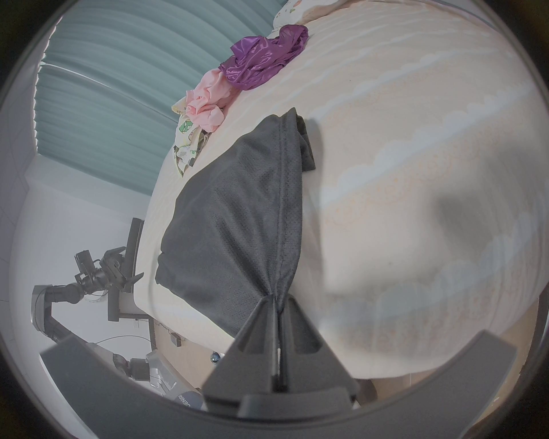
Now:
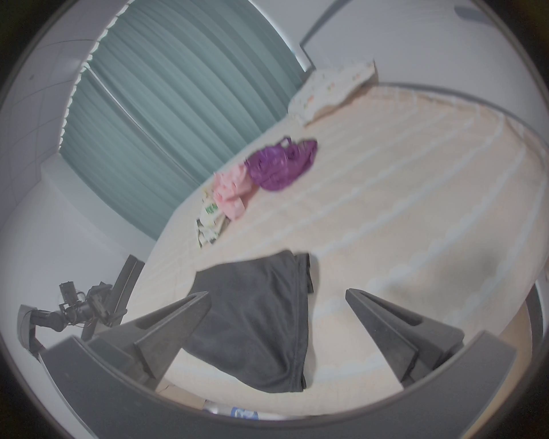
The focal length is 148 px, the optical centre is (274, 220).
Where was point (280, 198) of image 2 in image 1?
[264, 87]
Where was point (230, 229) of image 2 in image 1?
[208, 142]
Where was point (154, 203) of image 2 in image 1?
[144, 160]
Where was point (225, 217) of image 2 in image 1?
[201, 131]
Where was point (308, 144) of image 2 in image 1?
[295, 30]
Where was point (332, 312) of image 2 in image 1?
[355, 190]
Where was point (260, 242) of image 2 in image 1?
[239, 136]
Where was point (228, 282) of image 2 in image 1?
[198, 190]
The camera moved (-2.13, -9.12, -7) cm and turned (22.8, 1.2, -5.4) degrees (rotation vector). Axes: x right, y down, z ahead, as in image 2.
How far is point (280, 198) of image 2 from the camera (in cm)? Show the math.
In image 1: (264, 87)
Lens distortion: too large to triangulate
Depth ≈ 37.3 cm
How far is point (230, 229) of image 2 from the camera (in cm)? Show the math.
In image 1: (208, 142)
Lens distortion: too large to triangulate
Depth ≈ 43.3 cm
